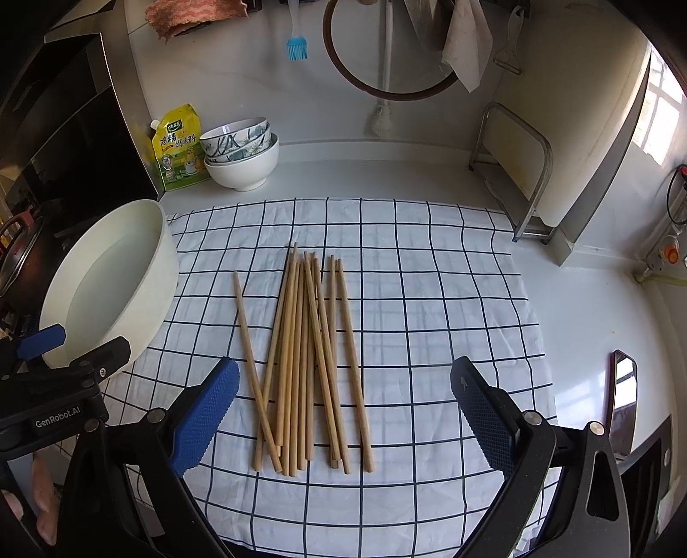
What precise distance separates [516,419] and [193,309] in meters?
0.33

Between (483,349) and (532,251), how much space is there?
0.21m

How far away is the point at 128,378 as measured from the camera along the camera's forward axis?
0.766ft

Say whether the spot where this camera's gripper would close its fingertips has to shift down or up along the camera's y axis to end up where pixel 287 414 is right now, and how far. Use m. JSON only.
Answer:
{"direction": "down", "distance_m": 0.074}

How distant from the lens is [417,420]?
218mm

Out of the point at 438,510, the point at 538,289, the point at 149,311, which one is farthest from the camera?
the point at 538,289

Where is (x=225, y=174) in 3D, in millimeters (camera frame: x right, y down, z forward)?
(-192, -189, 361)

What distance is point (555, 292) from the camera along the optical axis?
0.29 meters

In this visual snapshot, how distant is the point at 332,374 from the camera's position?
23.5cm

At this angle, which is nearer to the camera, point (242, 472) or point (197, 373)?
point (242, 472)

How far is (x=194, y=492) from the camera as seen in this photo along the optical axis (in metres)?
0.17

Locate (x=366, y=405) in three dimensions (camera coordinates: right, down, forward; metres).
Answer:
(0.020, 0.104, 0.229)

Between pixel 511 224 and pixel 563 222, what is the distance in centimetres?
10.0

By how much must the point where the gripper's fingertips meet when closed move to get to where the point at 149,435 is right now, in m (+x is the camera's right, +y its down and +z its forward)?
(-0.059, 0.006, -0.076)

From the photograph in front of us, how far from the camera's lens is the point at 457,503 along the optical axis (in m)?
0.16

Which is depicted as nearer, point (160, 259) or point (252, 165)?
point (160, 259)

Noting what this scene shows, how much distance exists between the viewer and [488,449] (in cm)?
6.8

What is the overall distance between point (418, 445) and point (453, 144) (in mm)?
512

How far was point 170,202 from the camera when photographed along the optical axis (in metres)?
0.43

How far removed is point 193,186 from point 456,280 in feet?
1.71

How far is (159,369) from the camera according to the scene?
0.798ft

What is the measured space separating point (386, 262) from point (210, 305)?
223 mm

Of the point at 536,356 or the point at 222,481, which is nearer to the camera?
the point at 222,481

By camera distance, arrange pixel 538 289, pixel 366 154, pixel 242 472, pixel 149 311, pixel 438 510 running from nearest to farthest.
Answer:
pixel 438 510 → pixel 242 472 → pixel 149 311 → pixel 538 289 → pixel 366 154

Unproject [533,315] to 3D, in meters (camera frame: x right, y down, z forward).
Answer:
(0.236, 0.028, 0.269)

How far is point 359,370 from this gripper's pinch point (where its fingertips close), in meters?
0.13

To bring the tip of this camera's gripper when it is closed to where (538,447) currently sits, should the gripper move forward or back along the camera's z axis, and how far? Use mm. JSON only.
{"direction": "back", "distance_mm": 80}
